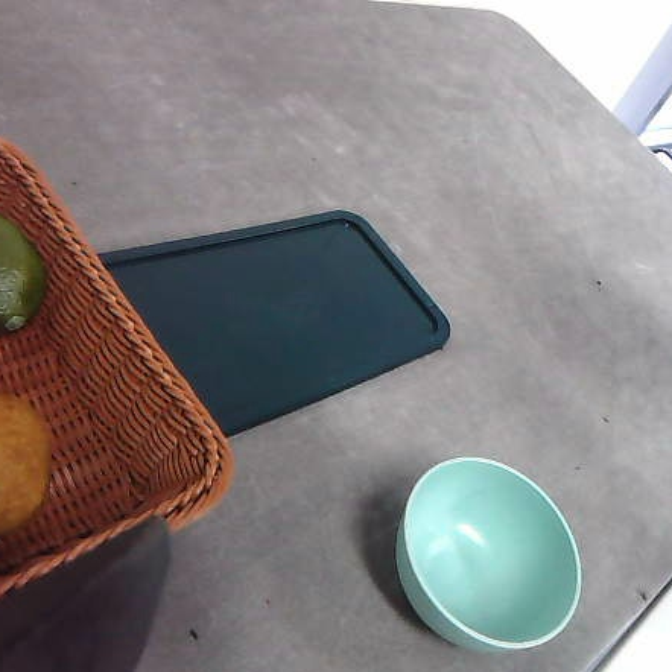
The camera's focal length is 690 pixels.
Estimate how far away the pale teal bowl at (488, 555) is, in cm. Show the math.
True span ≈ 12.3 cm
Edge pixels: (488, 459), (488, 651)
Apparent span = 651 - 459 = 192 px
Distance = focal length × true span / apparent span = 690 × 12.3 / 192 = 44.2 cm
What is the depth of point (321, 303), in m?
0.552
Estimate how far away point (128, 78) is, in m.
0.625
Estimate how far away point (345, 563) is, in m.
0.429
